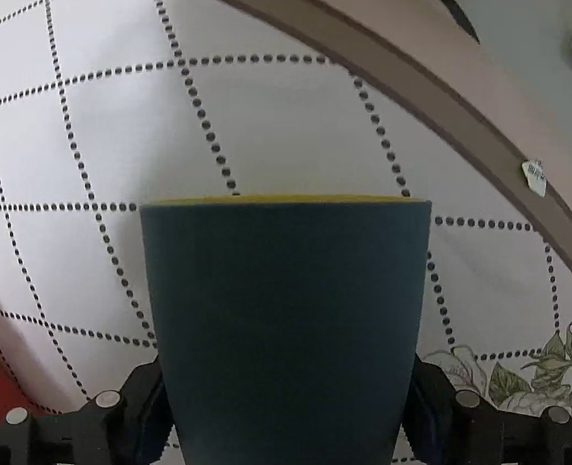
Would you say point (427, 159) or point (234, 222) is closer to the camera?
point (234, 222)

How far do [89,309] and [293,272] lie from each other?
0.417ft

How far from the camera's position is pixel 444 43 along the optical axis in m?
0.121

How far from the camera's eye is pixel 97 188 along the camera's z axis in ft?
0.443

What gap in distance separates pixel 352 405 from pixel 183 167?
0.356ft

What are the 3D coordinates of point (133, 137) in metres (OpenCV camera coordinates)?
(-0.066, -0.042, 0.132)

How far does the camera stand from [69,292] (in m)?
0.141

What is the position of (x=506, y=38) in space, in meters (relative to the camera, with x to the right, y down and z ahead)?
(0.107, -0.095, 0.117)

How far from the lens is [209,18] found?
12.4cm

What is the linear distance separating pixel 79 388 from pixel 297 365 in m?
0.153

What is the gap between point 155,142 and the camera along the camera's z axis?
0.132 meters

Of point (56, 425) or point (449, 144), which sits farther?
point (449, 144)

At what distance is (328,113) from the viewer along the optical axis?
12.8 centimetres

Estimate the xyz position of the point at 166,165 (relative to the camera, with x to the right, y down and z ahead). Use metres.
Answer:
(-0.050, -0.028, 0.133)

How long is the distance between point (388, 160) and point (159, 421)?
123mm

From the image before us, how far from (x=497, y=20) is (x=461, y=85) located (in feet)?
0.157

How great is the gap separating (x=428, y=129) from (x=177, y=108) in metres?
0.106

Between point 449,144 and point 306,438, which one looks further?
point 449,144

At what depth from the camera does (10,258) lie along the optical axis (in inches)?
5.54

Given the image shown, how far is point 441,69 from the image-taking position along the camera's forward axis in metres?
0.123

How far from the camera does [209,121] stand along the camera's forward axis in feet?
0.427
